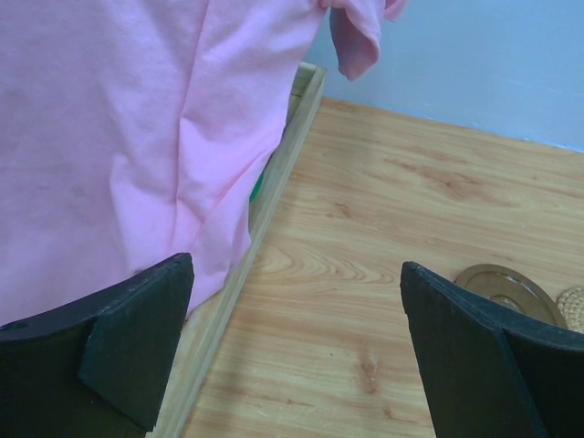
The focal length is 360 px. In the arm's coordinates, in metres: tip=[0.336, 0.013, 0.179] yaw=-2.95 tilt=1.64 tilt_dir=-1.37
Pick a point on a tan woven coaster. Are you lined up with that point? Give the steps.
Tan woven coaster: at (567, 305)
Spot straight below the gripper: (267, 397)
Offset right in the picture ≈ 0.294 m
Offset up in the picture ≈ 0.102 m
Picture right, in the arm's axes = (cos(yaw), sin(yaw)) = (cos(-2.95), sin(-2.95)) = (-0.982, -0.190)
Picture up, in the arm's axes = (-sin(yaw), cos(yaw)) = (0.190, -0.982)
Move = offset right * picture right + offset up * picture up = 0.294 * (-0.982, -0.190) + 0.102 * (0.190, -0.982) = (-0.269, -0.156) m
Goal = tip + move = (0.336, 0.013) + (-0.269, -0.156) = (0.067, -0.143) m
Length of the move = sqrt((-0.269)^2 + (-0.156)^2) = 0.311 m
Lined up (within 0.02 m)? 0.311 >= 0.02, so no
